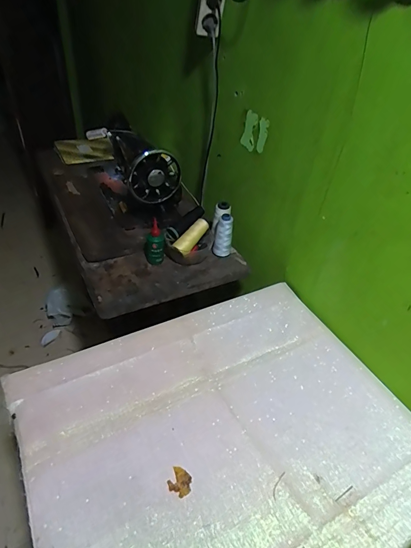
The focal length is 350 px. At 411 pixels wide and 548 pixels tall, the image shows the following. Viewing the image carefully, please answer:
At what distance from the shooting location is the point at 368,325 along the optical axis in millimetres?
669

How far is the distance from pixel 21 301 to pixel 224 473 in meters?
1.49

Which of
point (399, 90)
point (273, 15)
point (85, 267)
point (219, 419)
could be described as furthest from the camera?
point (85, 267)

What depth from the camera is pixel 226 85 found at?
81.0 cm

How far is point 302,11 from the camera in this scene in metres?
0.61

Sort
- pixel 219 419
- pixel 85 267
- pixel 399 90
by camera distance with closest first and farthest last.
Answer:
pixel 399 90
pixel 219 419
pixel 85 267

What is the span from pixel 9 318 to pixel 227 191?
49.43 inches

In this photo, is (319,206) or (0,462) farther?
(0,462)

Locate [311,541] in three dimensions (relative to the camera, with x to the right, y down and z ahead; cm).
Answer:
(14.1, 35.5, 47.0)

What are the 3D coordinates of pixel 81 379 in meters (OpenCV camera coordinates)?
(-0.218, 0.185, 0.621)

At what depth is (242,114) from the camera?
2.696 feet

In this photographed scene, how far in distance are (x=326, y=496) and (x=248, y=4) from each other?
873mm

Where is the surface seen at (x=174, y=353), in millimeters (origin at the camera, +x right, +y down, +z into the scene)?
(-59, 151, 673)

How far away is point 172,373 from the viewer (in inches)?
25.40

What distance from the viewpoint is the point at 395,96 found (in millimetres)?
503

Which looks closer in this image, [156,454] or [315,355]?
[156,454]

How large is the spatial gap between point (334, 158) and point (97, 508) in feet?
2.18

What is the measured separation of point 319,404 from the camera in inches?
24.40

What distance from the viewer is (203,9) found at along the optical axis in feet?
2.44

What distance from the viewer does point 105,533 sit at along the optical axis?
1.529ft

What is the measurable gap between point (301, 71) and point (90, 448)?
741mm

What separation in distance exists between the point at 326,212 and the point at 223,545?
1.831 feet

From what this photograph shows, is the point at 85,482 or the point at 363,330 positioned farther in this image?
the point at 363,330
